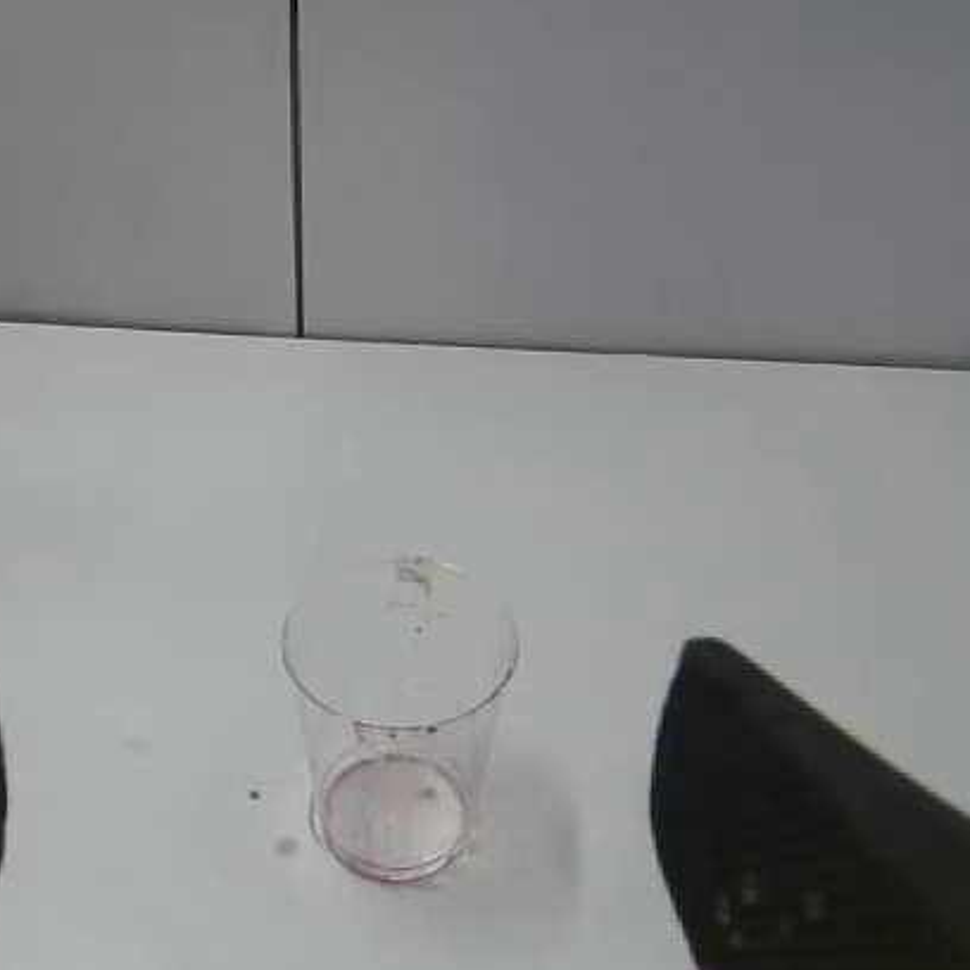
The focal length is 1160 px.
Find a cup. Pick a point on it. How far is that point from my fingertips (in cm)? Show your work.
Where the fingertips would meet: pixel (336, 746), depth ≈ 12.1 cm
Cup: pixel (398, 645), depth ≈ 40.3 cm
Forward = object depth - fingertip depth = 40.3 - 12.1 = 28.2 cm
Right of the fingertips ≈ 1.9 cm
Down from the fingertips ≈ 2.4 cm
Distance = √(forward² + right² + down²) = √(28.2² + 1.9² + 2.4²) = 28.4 cm
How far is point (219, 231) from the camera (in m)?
0.61
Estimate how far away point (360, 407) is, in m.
0.58
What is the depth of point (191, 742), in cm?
43.1
